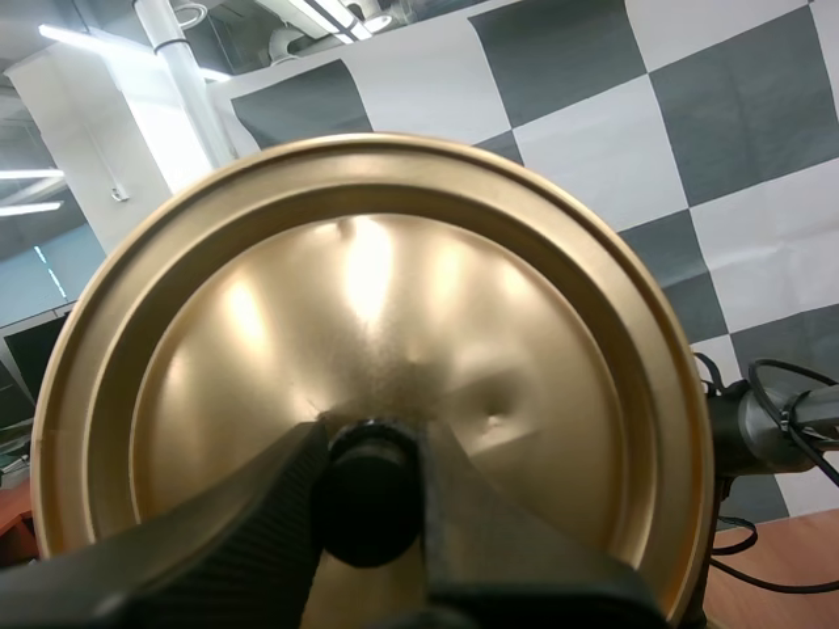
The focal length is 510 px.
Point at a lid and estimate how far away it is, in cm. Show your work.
Location: (350, 278)
Edge pixels: (64, 328), (700, 394)
Size in pixels = √((700 - 64)² + (394 - 328)²) = 639 px
True size ≈ 18.0 cm
Distance from the camera = focal length × true size / size in pixels = 510 × 18.0 / 639 = 14.4 cm
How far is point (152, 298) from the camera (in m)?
0.145
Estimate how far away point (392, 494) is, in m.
0.113
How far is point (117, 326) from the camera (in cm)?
14.3
